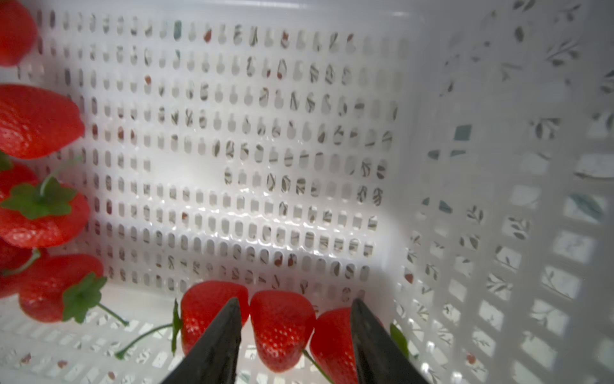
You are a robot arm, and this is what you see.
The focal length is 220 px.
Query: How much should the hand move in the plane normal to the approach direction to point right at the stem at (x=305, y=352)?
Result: It's 0.2 inches to the right and 2.0 inches down in the gripper's frame.
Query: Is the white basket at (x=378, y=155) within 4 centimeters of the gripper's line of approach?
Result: nope
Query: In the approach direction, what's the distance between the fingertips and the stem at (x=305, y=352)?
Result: Something like 0.4 inches.
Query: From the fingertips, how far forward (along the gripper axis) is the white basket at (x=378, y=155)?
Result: The white basket at (x=378, y=155) is 2.5 inches ahead.
